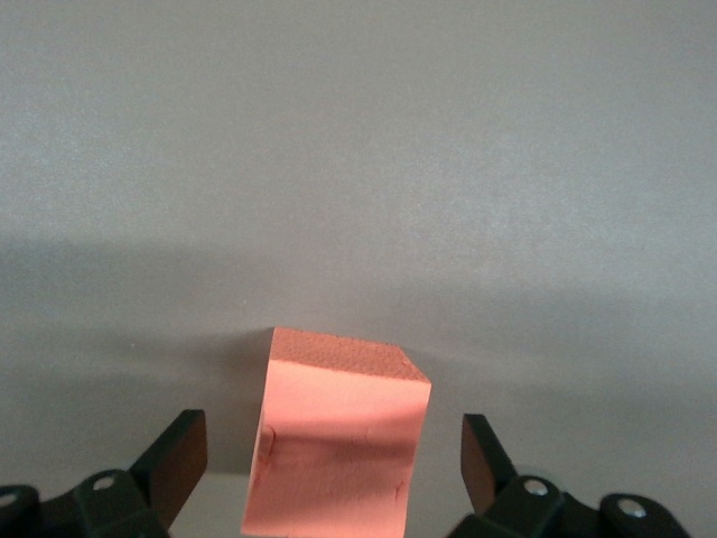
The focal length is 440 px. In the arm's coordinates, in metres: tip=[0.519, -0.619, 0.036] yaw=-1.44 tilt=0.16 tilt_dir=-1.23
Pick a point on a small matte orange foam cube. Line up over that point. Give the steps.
Small matte orange foam cube: pixel (344, 404)
Spot straight below the gripper: (334, 438)
Offset right in the image ~ 0.001 m
Offset up in the image ~ 0.019 m
Image right, in the arm's axes = (cos(yaw), sin(yaw)) = (cos(-1.44), sin(-1.44)) = (0.130, -0.991)
Image up, in the arm's axes = (-sin(yaw), cos(yaw)) = (0.991, 0.130)
Move = offset right * image right + offset up * image up = 0.001 * (0.130, -0.991) + 0.019 * (0.991, 0.130) = (0.019, 0.001) m
New position = tip + move = (0.519, -0.619) + (0.019, 0.001) = (0.538, -0.618) m
Length of the move = sqrt(0.019**2 + 0.001**2) = 0.019 m
Lined up to begin with (within 0.02 m)? 0.019 < 0.02, so yes
